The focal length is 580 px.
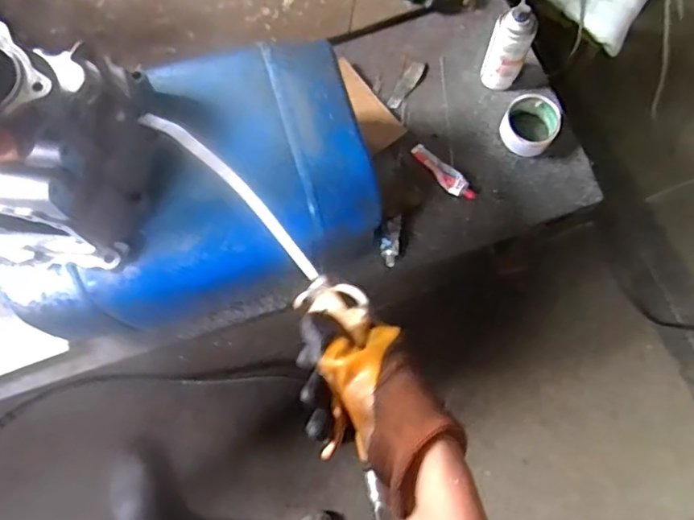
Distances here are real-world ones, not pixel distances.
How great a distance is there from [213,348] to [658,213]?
3.501 ft

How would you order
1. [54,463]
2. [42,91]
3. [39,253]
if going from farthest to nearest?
[54,463] → [39,253] → [42,91]

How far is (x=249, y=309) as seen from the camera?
853 mm

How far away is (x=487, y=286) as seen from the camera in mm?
1330

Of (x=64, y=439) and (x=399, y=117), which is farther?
(x=64, y=439)

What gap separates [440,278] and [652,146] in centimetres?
61.3

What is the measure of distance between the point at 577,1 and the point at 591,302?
61.9 cm

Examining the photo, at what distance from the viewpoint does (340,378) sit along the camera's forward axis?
15.38 inches

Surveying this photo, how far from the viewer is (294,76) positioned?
2.303 ft

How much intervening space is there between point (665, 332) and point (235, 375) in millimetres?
943

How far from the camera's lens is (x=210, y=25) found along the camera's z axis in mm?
982

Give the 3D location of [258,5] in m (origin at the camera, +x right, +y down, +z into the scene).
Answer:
(-0.152, -0.436, 0.992)

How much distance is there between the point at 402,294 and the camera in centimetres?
136.8

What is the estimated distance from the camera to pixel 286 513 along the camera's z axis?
1.21 m

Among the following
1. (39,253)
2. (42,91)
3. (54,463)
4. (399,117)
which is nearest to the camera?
(42,91)

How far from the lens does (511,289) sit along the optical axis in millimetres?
1311

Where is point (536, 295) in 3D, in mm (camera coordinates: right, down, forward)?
(422, 80, 1290)

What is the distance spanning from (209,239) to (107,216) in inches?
4.30

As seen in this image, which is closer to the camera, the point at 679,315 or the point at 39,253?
the point at 39,253

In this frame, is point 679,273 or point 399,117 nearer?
point 399,117

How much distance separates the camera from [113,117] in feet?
1.97

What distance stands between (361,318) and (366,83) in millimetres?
647

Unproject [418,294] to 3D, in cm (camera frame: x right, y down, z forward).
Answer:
(16.7, 8.0, 135.9)
